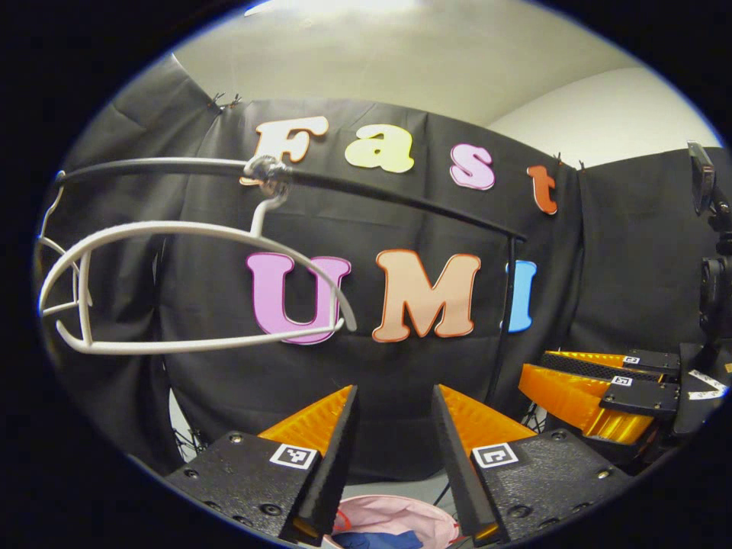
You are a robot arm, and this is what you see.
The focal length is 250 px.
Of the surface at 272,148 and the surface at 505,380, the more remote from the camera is the surface at 505,380.
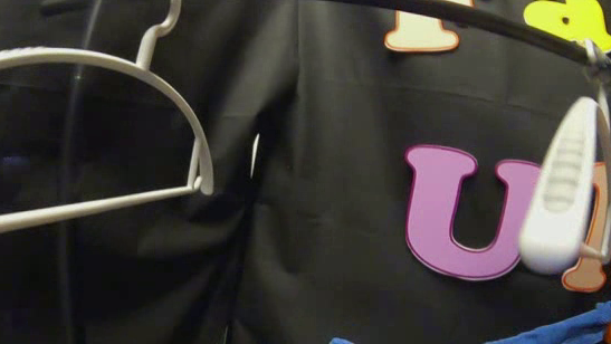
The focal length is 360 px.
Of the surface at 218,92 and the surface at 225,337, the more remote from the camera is the surface at 225,337.
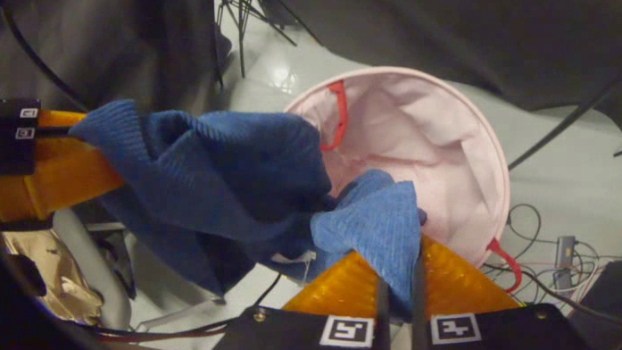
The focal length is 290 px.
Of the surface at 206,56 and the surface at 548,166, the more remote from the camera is the surface at 206,56.
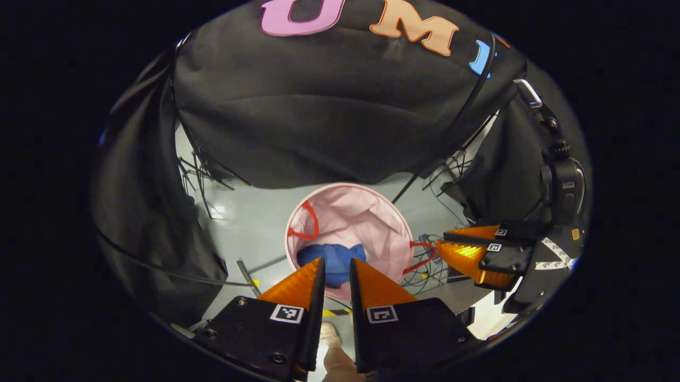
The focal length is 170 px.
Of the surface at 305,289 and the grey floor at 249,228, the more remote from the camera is the grey floor at 249,228.
